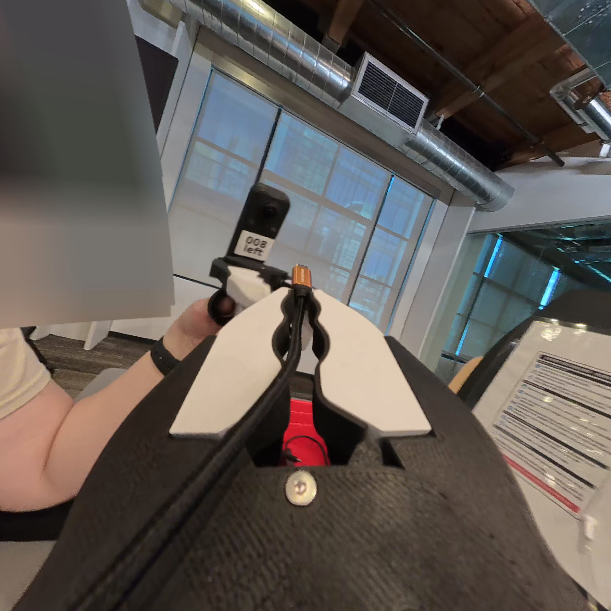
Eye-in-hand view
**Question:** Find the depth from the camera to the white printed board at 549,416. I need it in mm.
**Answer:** 360 millimeters

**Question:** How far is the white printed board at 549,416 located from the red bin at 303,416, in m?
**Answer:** 0.422 meters

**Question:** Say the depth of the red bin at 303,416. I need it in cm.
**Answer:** 58.9 centimeters

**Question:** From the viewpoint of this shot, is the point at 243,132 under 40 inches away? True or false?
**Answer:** false

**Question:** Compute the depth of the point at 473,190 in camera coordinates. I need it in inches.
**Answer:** 113.1 inches

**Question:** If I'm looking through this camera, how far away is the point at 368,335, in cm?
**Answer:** 9.6 centimeters

